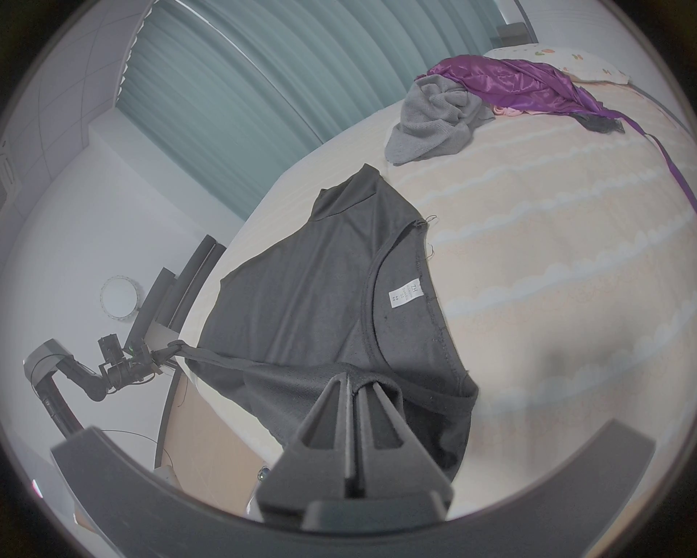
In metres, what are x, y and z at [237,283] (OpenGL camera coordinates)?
(-0.296, -0.013, -0.461)

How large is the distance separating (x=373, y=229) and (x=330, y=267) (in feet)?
0.251

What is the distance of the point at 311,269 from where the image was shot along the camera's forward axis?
0.908 ft

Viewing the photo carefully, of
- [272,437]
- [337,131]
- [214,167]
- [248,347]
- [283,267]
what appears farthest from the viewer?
[214,167]

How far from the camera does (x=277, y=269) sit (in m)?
0.354

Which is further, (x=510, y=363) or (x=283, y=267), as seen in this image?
(x=283, y=267)

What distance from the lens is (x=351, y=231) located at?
271 mm

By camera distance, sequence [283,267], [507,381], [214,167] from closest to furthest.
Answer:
[507,381] < [283,267] < [214,167]

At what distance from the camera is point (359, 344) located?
6.44 inches

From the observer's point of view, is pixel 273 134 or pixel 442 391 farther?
pixel 273 134

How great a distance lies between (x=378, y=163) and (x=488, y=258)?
339 millimetres

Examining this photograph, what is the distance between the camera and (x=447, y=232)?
0.179m

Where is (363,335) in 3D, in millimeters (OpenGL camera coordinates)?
(14, -51, -167)

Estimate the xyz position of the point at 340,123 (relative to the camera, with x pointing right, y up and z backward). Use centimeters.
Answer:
(-6.2, 122.6, -122.1)

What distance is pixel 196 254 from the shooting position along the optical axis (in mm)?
1847

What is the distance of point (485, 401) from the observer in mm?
91

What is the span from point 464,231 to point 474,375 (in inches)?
5.22

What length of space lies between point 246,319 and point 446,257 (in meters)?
0.339

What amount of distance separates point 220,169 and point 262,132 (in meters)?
0.789

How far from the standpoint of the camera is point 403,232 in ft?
0.681

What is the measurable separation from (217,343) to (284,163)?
182.4 centimetres

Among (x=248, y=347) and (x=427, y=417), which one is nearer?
(x=427, y=417)

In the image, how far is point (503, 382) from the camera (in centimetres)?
9.0
